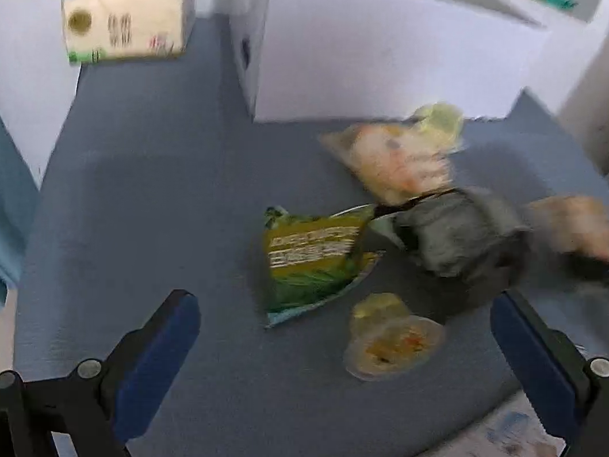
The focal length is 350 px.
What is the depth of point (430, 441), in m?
0.140
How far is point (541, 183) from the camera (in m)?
0.309
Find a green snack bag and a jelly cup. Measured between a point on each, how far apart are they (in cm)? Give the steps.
Green snack bag: pixel (309, 258), depth ≈ 17.1 cm
Jelly cup: pixel (389, 341), depth ≈ 15.1 cm
Difference in the image plane ≈ 5.2 cm
Depth difference = 17.1 - 15.1 = 2.0 cm
Distance = √(difference in the image plane² + depth difference²) = √(5.2² + 2.0²) = 5.6 cm
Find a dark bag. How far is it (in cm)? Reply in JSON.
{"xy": [461, 246], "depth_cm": 17.2}
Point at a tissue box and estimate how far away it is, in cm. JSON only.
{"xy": [127, 19], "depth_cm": 25.7}
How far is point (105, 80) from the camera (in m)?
0.264
